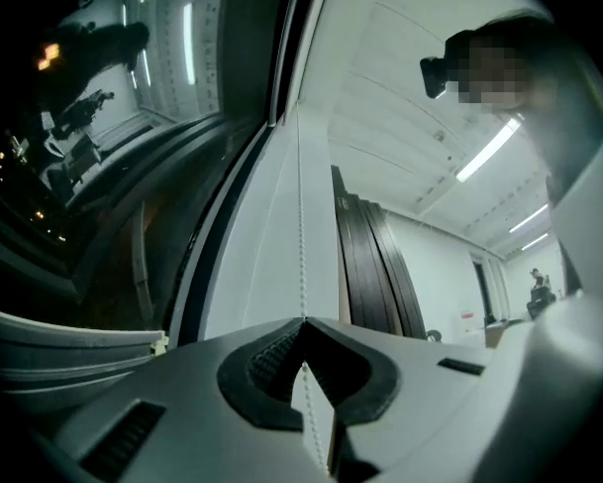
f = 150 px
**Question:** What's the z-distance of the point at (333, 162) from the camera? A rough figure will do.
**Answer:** The estimated depth of the point at (333, 162) from the camera is 164 centimeters.

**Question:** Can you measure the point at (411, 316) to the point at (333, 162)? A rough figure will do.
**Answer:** The point at (333, 162) lies at a distance from the point at (411, 316) of about 170 centimeters.

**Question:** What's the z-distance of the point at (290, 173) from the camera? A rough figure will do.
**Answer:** The range from the camera to the point at (290, 173) is 45 centimeters.

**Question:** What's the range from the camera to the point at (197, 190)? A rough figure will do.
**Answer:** The camera is separated from the point at (197, 190) by 22 centimeters.

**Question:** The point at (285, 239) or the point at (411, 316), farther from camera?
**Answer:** Of the point at (285, 239) and the point at (411, 316), the camera is farther from the point at (411, 316).

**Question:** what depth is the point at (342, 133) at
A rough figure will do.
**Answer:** The estimated depth of the point at (342, 133) from the camera is 133 centimeters.

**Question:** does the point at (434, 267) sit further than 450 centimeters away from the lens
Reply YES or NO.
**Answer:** NO.

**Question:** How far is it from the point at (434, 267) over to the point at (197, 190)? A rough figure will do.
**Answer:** The distance separating the point at (434, 267) and the point at (197, 190) is roughly 293 centimeters.

